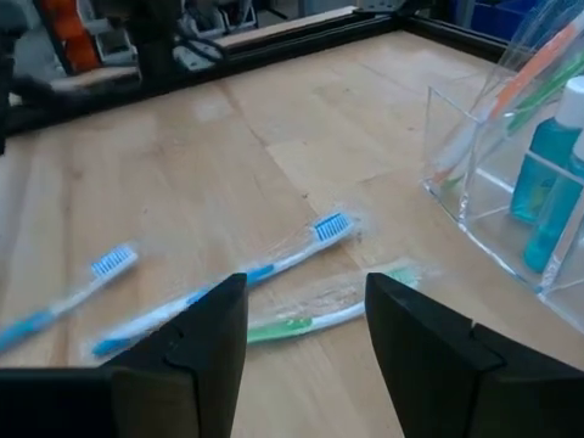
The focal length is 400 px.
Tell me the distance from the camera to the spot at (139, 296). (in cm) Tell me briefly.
About 25.7 centimetres.
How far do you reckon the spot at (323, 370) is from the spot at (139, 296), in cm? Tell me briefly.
About 13.2 centimetres apart.
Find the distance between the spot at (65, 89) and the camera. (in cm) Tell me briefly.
Around 50.5 centimetres.
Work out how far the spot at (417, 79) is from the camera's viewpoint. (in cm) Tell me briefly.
That's 46.6 centimetres.
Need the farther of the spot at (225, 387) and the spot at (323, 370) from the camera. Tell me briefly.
The spot at (323, 370).
